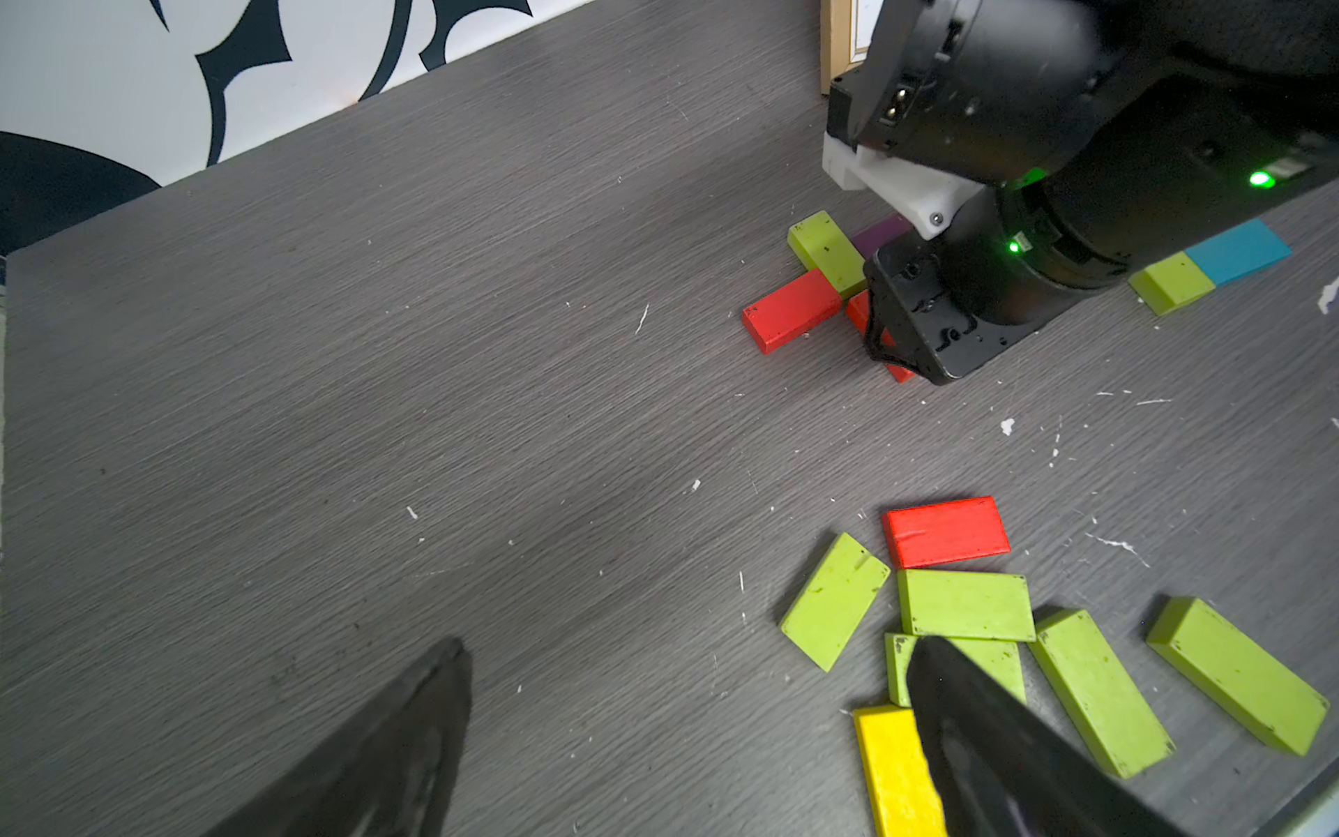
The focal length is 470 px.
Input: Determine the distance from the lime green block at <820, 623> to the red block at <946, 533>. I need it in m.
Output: 0.081
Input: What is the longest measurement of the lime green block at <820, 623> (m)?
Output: 0.058
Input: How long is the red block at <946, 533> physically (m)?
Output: 0.061
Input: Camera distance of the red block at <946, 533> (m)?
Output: 0.249
